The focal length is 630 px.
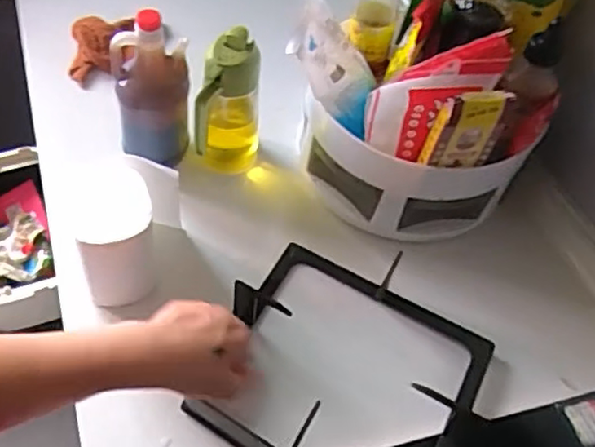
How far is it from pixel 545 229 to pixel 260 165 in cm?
33.6

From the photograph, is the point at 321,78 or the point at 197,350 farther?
the point at 321,78

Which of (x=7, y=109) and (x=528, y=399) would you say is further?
(x=7, y=109)

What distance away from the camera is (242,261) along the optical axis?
2.448ft

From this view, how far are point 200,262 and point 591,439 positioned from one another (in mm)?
415

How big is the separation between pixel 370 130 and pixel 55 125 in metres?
0.452

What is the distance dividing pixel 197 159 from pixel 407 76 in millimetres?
301

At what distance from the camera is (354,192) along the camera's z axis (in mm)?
759

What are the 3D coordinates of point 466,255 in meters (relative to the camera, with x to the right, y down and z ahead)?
(0.185, 0.031, 0.789)

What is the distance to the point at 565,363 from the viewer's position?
736 millimetres

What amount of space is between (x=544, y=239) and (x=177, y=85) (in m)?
0.455

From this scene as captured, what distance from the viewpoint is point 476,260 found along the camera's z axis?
78.5cm

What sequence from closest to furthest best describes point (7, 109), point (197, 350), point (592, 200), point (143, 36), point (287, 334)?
point (197, 350)
point (143, 36)
point (287, 334)
point (592, 200)
point (7, 109)

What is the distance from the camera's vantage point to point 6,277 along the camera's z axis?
31.56 inches

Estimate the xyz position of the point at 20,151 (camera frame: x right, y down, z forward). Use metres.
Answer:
(-0.409, -0.105, 0.875)

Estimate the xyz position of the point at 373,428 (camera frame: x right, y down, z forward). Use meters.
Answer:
(0.065, 0.190, 0.657)

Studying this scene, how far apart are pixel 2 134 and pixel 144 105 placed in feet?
2.060

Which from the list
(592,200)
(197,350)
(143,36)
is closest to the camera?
(197,350)

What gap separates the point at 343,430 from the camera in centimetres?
65.5

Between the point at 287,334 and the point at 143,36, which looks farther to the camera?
the point at 287,334

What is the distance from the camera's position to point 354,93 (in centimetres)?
72.2

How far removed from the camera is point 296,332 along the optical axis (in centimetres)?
70.3

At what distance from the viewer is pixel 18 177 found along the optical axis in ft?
2.971
